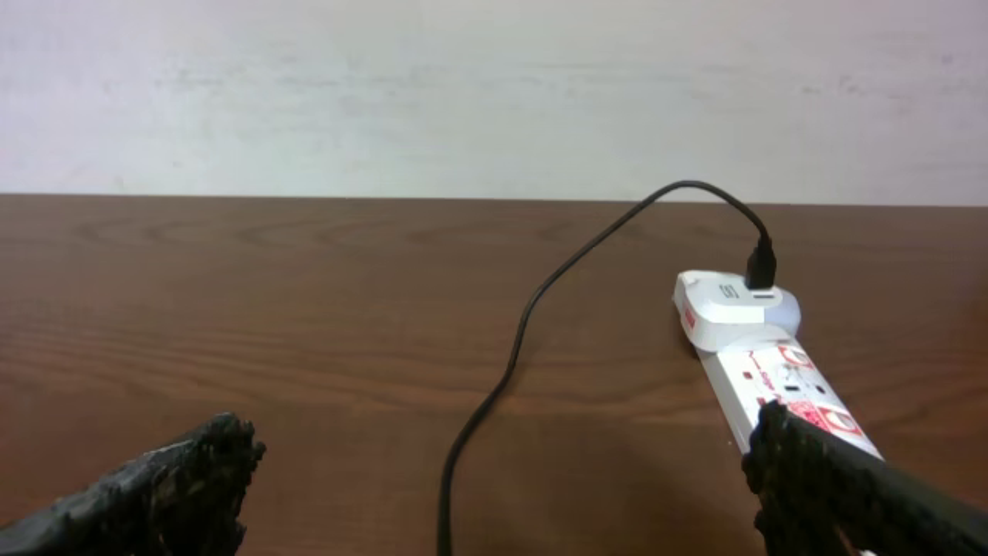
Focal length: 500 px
Is the claim 'the black plug is not on the left side of the photo' correct? yes
Which side edge of the image is the white adapter not close to, right or left? left
